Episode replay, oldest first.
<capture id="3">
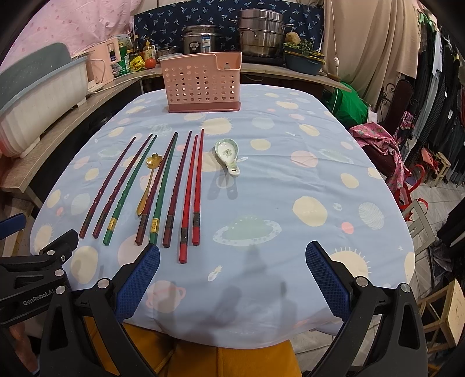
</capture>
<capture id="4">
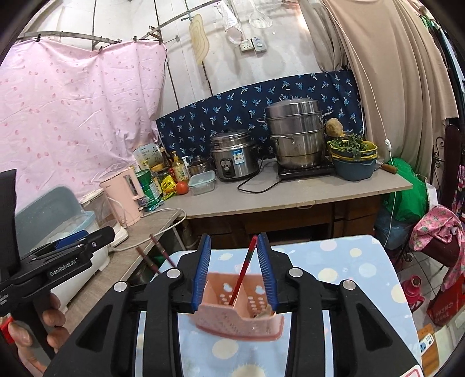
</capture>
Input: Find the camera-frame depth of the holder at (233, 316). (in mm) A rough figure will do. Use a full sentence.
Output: The distance between the lens and the holder at (233, 316) is 223 millimeters.
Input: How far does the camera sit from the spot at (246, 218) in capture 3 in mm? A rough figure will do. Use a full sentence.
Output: Relative to the camera, the spot at (246, 218) in capture 3 sits at a depth of 211 millimeters.
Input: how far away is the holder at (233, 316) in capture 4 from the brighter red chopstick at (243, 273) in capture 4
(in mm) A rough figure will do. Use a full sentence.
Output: The estimated distance from the holder at (233, 316) in capture 4 to the brighter red chopstick at (243, 273) in capture 4 is 71 millimeters.
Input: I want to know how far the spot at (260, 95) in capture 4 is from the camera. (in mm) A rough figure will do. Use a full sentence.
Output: From where the picture was taken, the spot at (260, 95) in capture 4 is about 1003 millimeters away.
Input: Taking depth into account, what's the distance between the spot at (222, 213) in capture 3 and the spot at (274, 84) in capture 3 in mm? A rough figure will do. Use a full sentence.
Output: The spot at (222, 213) in capture 3 and the spot at (274, 84) in capture 3 are 916 millimeters apart.
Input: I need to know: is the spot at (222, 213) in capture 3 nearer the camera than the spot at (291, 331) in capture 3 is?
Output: Nope.
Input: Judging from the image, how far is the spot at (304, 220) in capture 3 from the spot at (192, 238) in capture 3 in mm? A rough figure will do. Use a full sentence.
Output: In the real scene, the spot at (304, 220) in capture 3 and the spot at (192, 238) in capture 3 are separated by 133 millimeters, point to point.
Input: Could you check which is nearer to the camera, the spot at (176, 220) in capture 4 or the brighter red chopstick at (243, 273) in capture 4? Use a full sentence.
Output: Between the spot at (176, 220) in capture 4 and the brighter red chopstick at (243, 273) in capture 4, the lens is nearest to the brighter red chopstick at (243, 273) in capture 4.
